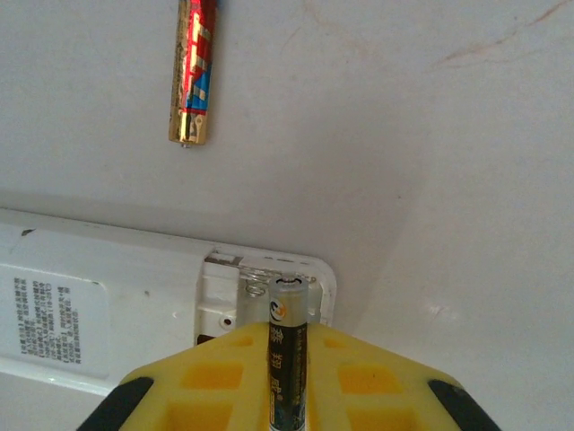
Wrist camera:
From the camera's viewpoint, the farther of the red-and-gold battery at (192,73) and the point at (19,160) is the point at (19,160).
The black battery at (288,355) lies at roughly 8.1 centimeters from the camera.
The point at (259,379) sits 6.4 centimeters from the camera.
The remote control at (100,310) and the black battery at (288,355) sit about 5.4 centimeters from each other.
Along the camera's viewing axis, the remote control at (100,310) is 9.6 centimeters out.
